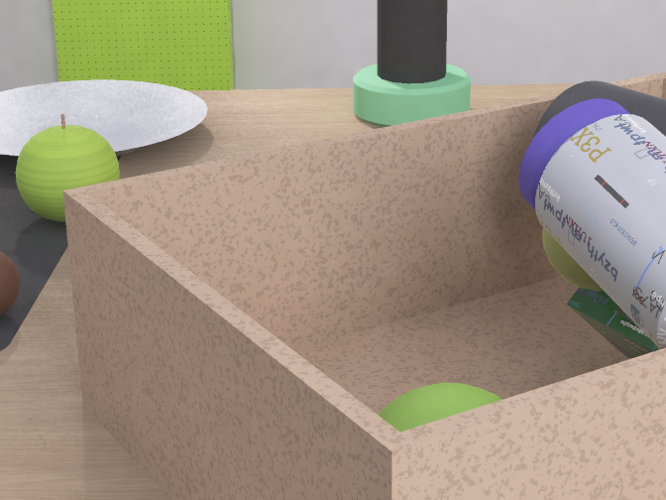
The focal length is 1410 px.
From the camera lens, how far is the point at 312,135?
1173mm

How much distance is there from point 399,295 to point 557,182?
0.712ft

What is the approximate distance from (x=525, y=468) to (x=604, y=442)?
0.118 ft

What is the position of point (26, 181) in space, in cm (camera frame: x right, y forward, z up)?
(-21.1, 96.2, 4.7)

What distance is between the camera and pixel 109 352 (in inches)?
27.13

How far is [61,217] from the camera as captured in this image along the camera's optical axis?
97.2 centimetres

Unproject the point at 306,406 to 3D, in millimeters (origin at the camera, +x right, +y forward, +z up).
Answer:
(-10, 509, -57)

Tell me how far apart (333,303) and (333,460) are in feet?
0.993

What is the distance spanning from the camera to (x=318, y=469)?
0.511 m

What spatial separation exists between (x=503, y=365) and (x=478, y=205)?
0.351 ft

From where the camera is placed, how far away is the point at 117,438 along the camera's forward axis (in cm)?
70.6

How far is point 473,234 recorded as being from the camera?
0.837 meters

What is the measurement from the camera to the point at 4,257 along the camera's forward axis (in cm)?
83.5

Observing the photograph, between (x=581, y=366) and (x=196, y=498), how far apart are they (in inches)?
9.78

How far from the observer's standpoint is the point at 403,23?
1.168 meters

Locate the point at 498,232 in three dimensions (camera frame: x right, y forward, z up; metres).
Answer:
(0.099, 0.846, 0.010)

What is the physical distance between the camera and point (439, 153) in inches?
31.64

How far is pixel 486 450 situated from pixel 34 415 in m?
0.327
